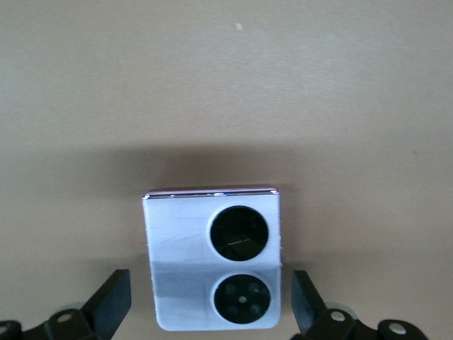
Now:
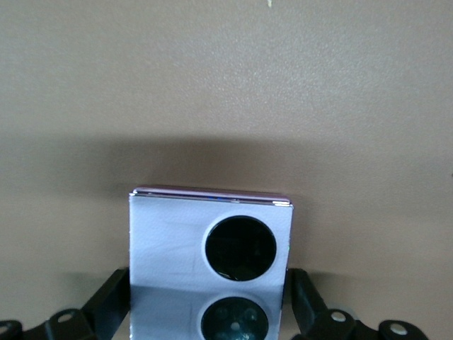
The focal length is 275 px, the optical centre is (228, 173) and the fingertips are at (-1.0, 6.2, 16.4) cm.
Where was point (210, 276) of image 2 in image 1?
[216, 259]
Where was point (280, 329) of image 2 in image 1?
[281, 299]
